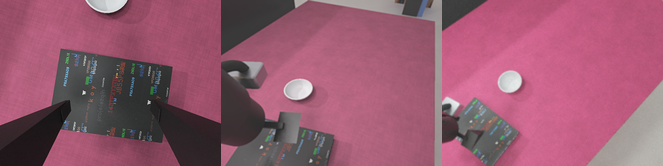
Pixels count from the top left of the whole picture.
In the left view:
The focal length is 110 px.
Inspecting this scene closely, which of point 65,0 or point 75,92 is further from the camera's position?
point 65,0

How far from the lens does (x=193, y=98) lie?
0.22 metres

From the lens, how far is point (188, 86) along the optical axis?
22.3cm

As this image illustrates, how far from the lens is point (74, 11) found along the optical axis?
0.710ft

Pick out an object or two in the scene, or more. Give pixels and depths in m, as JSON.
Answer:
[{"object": "book", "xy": [111, 94], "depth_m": 0.196}]

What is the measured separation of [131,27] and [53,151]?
0.28m

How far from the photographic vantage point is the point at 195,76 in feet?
0.73

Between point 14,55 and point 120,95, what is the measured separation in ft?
0.70

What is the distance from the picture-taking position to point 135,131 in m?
0.20

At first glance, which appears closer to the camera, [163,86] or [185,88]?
[163,86]

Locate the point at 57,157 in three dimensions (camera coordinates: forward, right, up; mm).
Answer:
(210, -102, -142)

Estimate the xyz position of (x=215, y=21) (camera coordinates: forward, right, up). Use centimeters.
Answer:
(22.8, 21.8, 12.6)

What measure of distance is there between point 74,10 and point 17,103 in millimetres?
210

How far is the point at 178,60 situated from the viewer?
22.3cm

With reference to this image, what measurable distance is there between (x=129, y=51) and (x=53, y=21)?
16.0 cm

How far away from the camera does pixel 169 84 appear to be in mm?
200

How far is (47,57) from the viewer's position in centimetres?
21.3

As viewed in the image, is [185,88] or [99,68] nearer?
[99,68]
